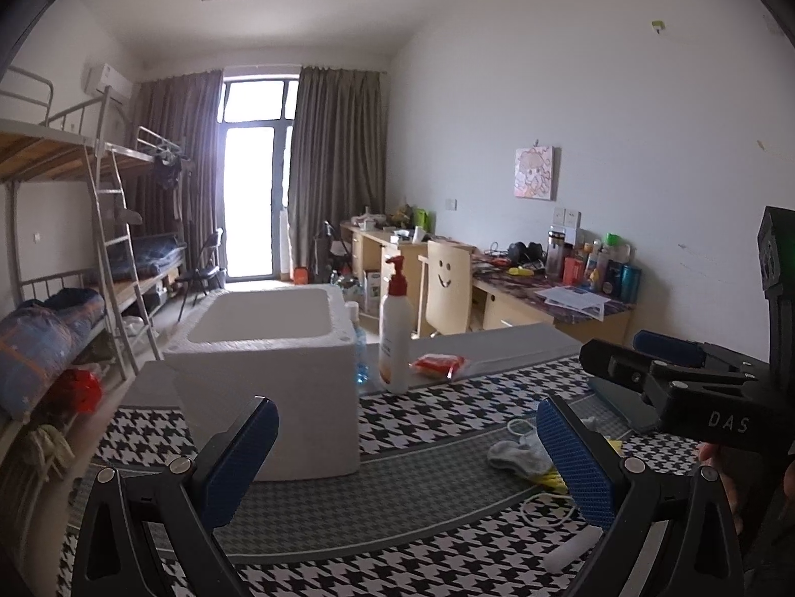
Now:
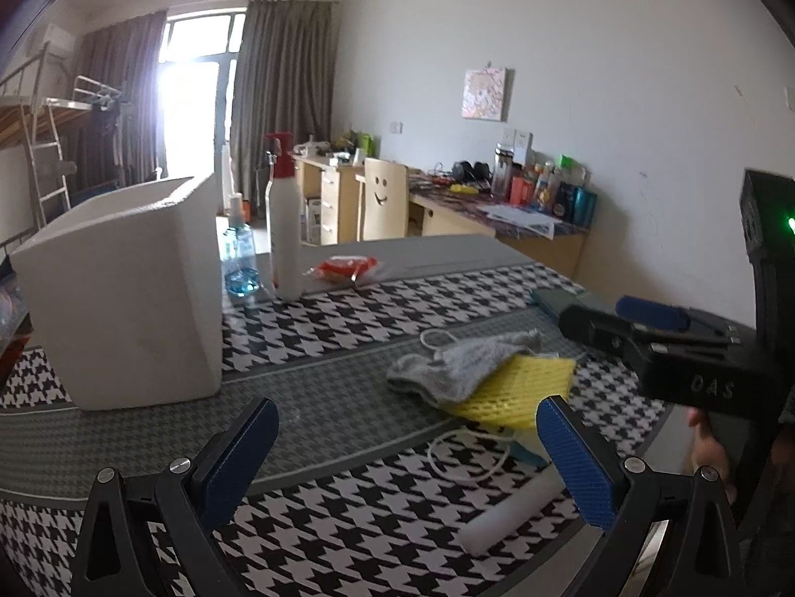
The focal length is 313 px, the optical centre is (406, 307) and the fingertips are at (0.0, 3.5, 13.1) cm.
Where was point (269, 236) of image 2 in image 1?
[382, 340]
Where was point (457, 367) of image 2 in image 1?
[539, 449]
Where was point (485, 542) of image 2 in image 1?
[560, 565]
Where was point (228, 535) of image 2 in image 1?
[384, 573]
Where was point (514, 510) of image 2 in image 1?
[578, 544]
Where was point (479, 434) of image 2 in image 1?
[554, 495]
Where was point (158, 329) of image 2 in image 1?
[322, 427]
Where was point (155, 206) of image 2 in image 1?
[332, 341]
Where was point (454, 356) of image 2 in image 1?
[535, 441]
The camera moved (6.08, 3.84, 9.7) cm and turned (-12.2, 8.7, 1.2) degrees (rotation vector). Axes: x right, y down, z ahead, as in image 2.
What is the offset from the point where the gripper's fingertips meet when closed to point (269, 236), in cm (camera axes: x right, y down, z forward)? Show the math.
Match in image 1: (382, 340)
Lens distortion: too large to triangulate
Depth by eye: about 32.0 cm
Right of the camera: about -15.2 cm
Down from the camera: about -8.0 cm
From the fingertips = (right, down, depth) - fingertips = (-15.2, -8.0, 32.0) - (0.0, 3.5, 13.1) = (-15.2, -11.5, 18.9) cm
Between the fingers? no
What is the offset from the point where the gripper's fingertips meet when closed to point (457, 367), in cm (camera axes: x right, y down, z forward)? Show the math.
Match in image 1: (539, 449)
Lens distortion: too large to triangulate
Depth by eye: about 25.1 cm
Right of the camera = (x - centre x) * depth / focal length = (457 - 406) * 25.1 / 313 = 4.1 cm
Down from the camera = (y - centre y) * depth / focal length = (367 - 307) * 25.1 / 313 = 4.8 cm
From the fingertips = (right, down, depth) - fingertips = (4.1, 4.8, 25.1) - (0.0, 3.5, 13.1) = (4.1, 1.3, 12.0) cm
Between the fingers? no
